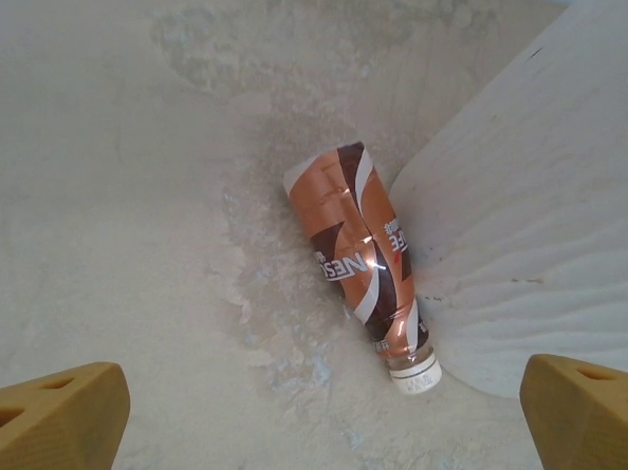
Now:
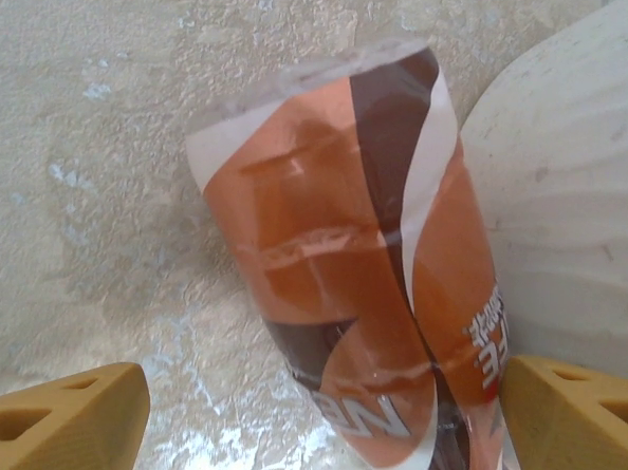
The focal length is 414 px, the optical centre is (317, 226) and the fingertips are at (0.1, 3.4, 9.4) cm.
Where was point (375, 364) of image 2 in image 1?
[352, 239]
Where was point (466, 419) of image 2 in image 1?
[388, 265]
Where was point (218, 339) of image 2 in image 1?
[288, 267]
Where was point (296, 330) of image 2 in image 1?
[323, 232]
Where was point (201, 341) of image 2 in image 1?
[280, 268]
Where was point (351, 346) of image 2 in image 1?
[343, 233]
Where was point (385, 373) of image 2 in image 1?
[356, 242]
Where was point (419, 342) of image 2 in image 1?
[365, 228]
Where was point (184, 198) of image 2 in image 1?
[272, 208]
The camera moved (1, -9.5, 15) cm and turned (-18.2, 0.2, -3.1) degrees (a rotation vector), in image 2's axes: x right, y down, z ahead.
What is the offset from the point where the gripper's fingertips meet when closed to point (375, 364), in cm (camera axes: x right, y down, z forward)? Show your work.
Same point in image 1: (352, 239)
Lens distortion: small
Without the rotation = (352, 239) rotated by (18.2, -0.2, 3.1) degrees = (355, 106)
Disparity in y = 106 - 364 = -258 px
Pixels from centre = 106 - 226 = -120 px
Depth = (focal length · move down - pixels from centre · move ahead) / disparity = (414 · (-9.5) - (-120) · 15) / (-258) = (-3933 - (-1800)) / (-258) = -2133 / (-258) = 8.3 cm
Right of the camera = (x - centre x) · depth / focal length = (375 - 317) · 8.3 / 414 = 1.2 cm
Down from the camera = (y - centre y) · depth / focal length = (364 - 226) · 8.3 / 414 = 2.8 cm
Offset = (right, down, depth) - fingertips = (1.2, 2.8, 8.3) - (0.1, 3.4, 9.4) = (1.1, -0.6, -1.1) cm
Is that point where the fingertips would close? maybe
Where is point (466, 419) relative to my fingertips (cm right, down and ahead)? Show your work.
Same point in image 1: (388, 265)
Lens distortion: small
Without the rotation = (388, 265) rotated by (18.2, -0.2, 3.1) degrees = (389, 136)
Disparity in y = 136 - 419 = -283 px
Pixels from centre = 136 - 226 = -90 px
Depth = (focal length · move down - pixels from centre · move ahead) / disparity = (414 · (-9.5) - (-90) · 15) / (-283) = (-3933 - (-1350)) / (-283) = -2583 / (-283) = 9.1 cm
Right of the camera = (x - centre x) · depth / focal length = (466 - 317) · 9.1 / 414 = 3.3 cm
Down from the camera = (y - centre y) · depth / focal length = (419 - 226) · 9.1 / 414 = 4.2 cm
Offset = (right, down, depth) - fingertips = (3.3, 4.2, 9.1) - (0.1, 3.4, 9.4) = (3.2, 0.8, -0.3) cm
Is that point where the fingertips would close? maybe
